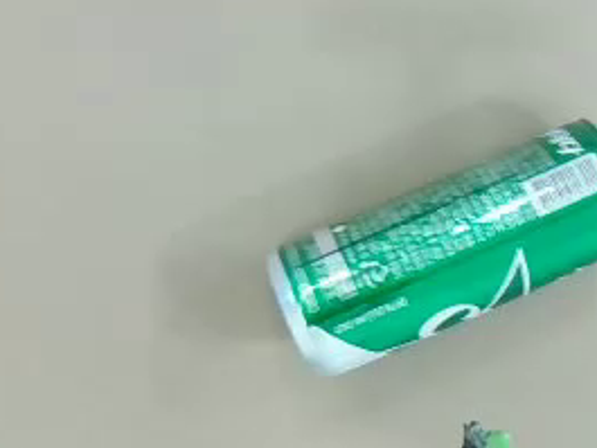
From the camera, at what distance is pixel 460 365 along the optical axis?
34.1cm

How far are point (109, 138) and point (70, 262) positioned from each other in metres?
0.053

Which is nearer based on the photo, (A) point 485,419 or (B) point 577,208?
(B) point 577,208

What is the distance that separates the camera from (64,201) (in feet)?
1.023

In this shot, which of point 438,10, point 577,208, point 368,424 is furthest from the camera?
point 368,424

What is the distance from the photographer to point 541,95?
31.9cm

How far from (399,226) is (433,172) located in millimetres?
47

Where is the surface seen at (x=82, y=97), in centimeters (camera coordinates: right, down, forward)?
(-8.4, -4.9, 30.4)

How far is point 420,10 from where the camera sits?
30.8cm

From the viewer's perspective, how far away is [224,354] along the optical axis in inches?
13.03

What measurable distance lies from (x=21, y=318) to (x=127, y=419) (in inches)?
2.47

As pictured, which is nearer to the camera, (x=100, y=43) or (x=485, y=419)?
(x=100, y=43)

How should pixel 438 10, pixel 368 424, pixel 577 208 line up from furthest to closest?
pixel 368 424, pixel 438 10, pixel 577 208

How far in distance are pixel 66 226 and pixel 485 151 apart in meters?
0.171

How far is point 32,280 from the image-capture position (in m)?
0.318

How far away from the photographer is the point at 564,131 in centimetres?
29.7

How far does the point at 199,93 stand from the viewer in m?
0.307

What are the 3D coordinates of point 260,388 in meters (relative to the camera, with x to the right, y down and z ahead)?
(-0.016, 0.069, 0.335)

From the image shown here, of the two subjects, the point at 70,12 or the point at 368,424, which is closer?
the point at 70,12

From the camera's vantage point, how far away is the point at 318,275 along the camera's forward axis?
0.279m

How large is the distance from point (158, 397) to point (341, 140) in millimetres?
131

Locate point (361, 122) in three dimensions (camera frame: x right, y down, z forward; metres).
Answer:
(0.025, -0.040, 0.315)

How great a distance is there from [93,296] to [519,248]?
0.168 m
